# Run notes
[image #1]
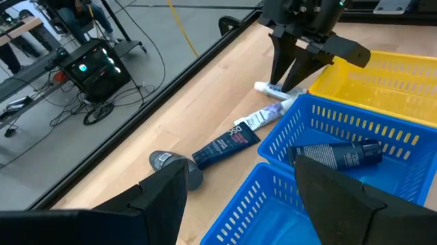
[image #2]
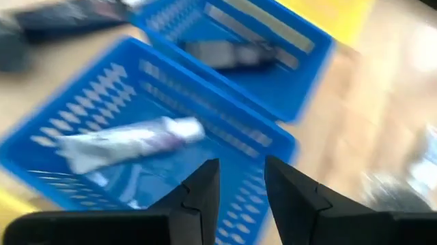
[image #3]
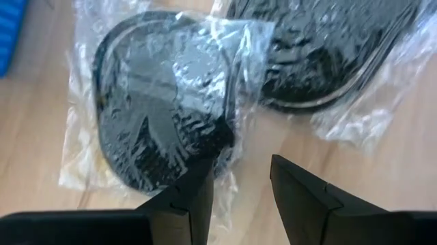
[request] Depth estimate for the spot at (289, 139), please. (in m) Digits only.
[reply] 0.12
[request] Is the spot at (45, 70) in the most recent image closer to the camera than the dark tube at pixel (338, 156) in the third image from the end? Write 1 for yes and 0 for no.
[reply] 1
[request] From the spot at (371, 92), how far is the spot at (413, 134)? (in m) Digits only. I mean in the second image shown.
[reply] 0.07
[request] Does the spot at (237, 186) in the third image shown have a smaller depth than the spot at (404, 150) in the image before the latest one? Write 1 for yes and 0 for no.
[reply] 1
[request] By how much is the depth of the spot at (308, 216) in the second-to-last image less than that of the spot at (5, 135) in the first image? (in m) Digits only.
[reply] 2.50
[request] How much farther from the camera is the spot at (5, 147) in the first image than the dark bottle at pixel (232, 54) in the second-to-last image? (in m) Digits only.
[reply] 2.18
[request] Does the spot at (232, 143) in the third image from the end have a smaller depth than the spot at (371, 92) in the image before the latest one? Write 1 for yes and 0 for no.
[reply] 0
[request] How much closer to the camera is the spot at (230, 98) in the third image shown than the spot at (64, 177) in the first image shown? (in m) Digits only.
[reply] 0.29
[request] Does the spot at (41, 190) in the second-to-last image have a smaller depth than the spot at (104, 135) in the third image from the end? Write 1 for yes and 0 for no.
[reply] 1
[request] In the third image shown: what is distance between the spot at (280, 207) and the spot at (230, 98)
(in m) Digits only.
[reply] 0.05
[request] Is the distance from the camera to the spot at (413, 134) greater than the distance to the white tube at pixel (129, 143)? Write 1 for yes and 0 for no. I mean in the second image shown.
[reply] 1
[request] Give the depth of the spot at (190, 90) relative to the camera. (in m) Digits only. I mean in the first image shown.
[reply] 0.49
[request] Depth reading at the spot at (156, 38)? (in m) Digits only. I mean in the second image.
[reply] 0.17
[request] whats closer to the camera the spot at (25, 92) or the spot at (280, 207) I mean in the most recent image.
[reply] spot at (280, 207)
